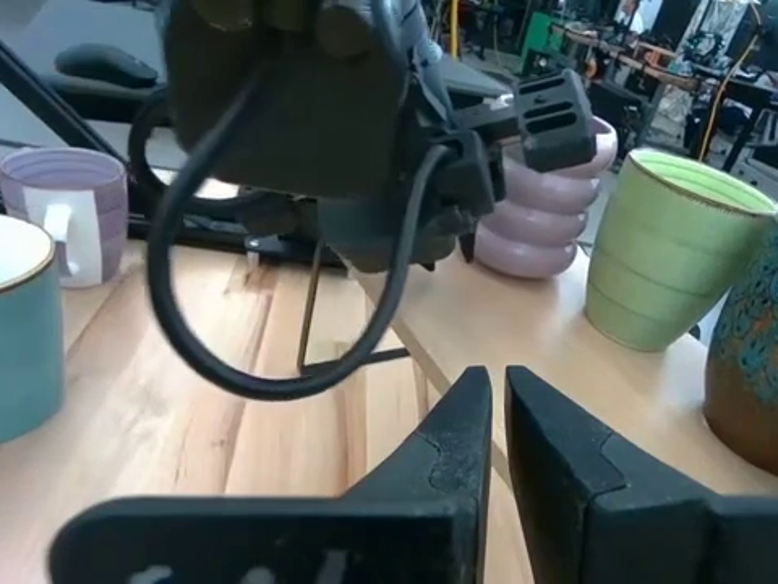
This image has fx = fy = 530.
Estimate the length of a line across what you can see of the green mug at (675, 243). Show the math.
Physical size: about 12.2 cm
Edge pixels: (631, 348), (708, 167)
Apparent size = sqrt((708 - 631)^2 + (348 - 167)^2) = 197 px
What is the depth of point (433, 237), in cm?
21.3
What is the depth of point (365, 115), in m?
0.14
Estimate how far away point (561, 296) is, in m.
0.36
